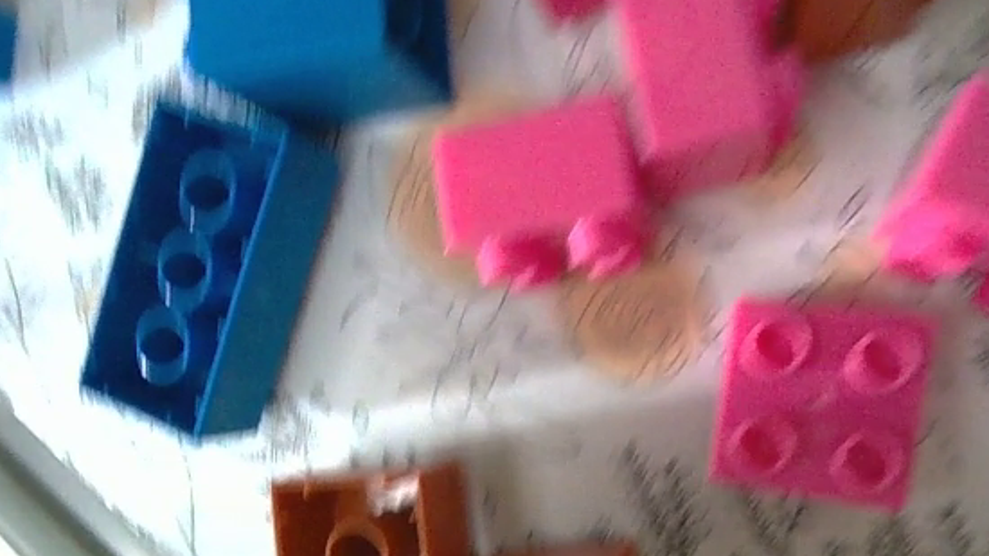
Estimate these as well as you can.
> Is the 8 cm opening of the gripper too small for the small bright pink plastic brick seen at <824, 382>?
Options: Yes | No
No
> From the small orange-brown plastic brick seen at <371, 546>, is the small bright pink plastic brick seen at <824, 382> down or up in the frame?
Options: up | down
up
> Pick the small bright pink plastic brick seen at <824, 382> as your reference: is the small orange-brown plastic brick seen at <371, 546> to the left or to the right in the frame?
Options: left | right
left
